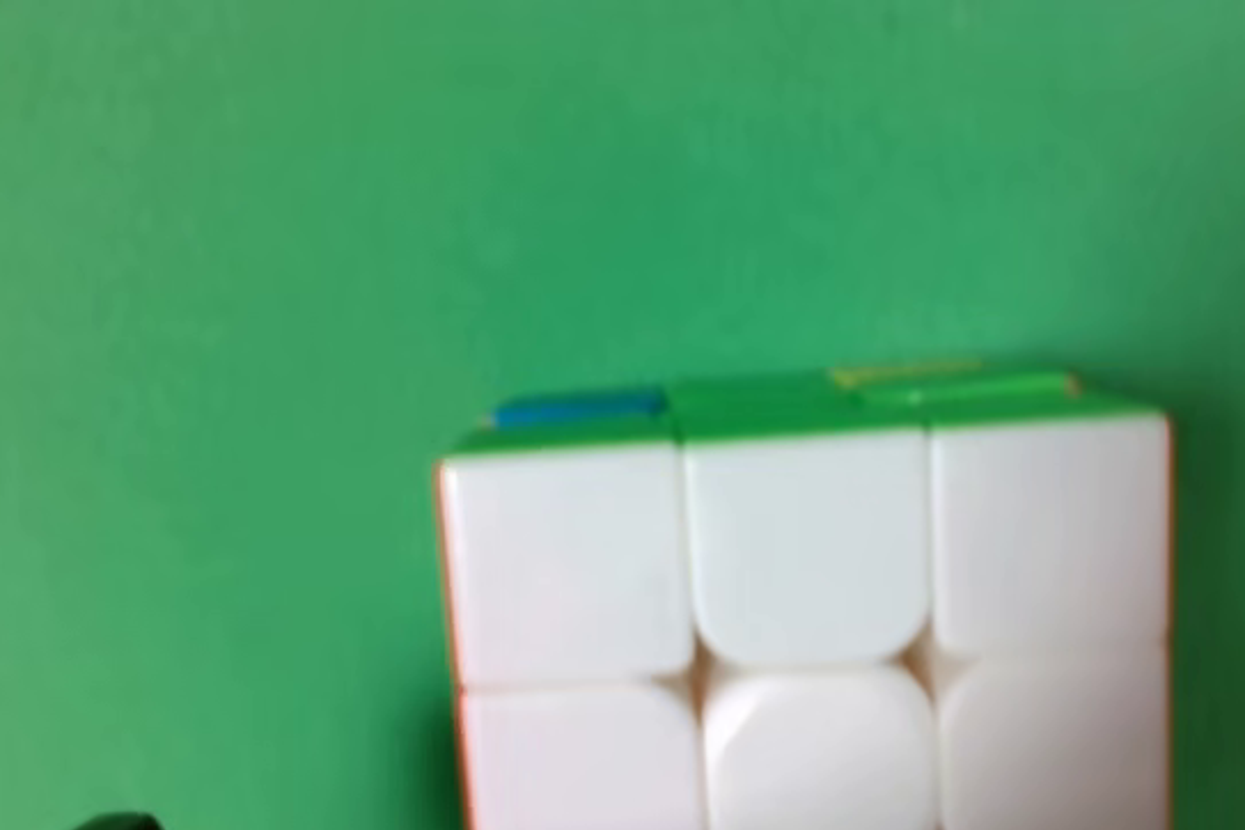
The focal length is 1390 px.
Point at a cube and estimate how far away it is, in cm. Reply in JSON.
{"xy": [815, 734], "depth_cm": 12.1}
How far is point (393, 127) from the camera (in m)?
0.162
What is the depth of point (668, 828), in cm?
12.2
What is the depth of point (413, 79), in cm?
16.1
